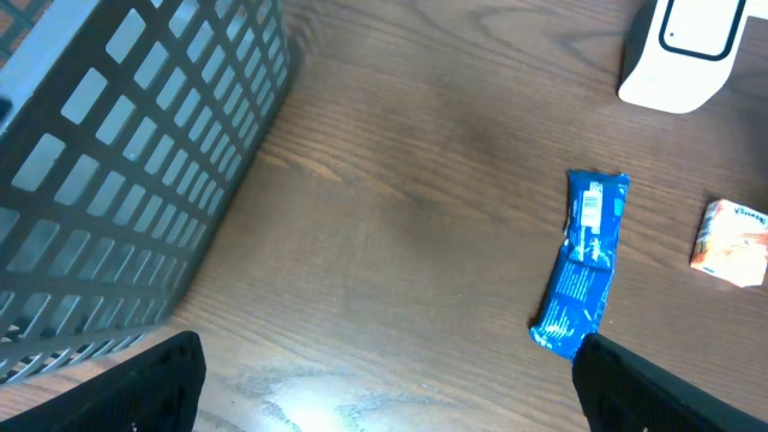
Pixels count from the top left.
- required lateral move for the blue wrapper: right
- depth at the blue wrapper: 37.5cm
